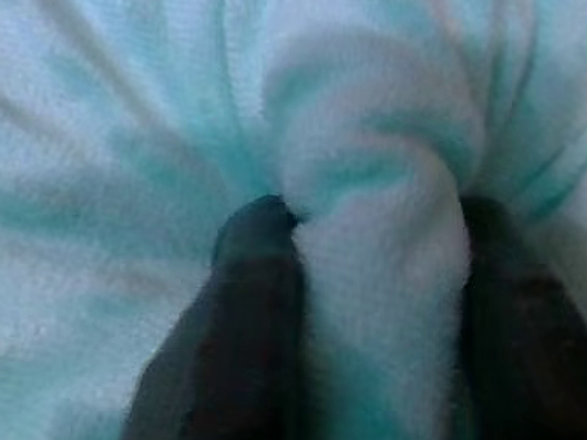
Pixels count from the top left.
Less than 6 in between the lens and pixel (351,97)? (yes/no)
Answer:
Yes.
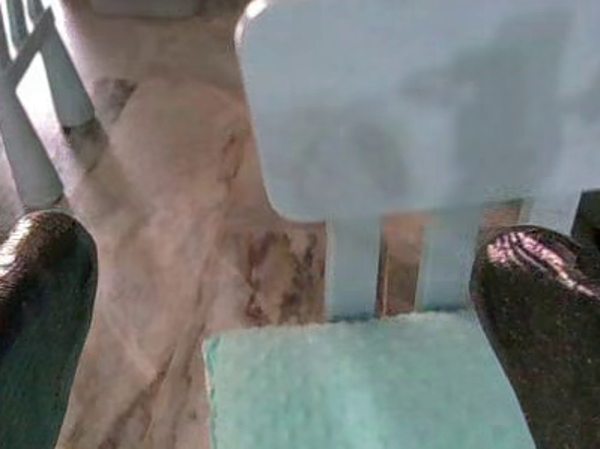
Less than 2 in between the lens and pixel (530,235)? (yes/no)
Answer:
No.
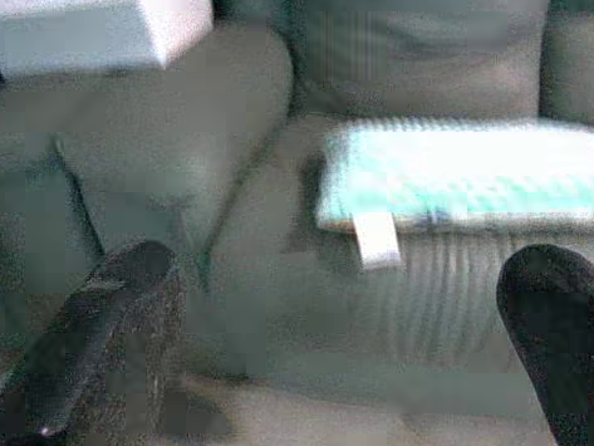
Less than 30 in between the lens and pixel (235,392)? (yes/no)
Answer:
No.
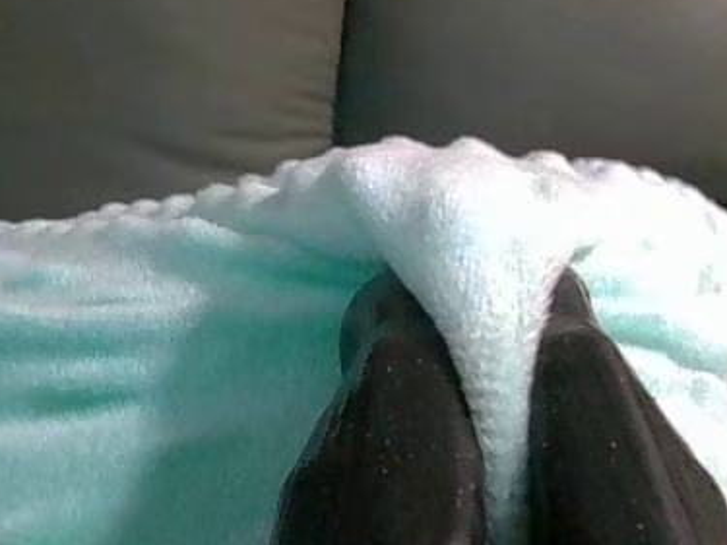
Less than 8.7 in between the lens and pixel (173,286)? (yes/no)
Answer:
Yes.
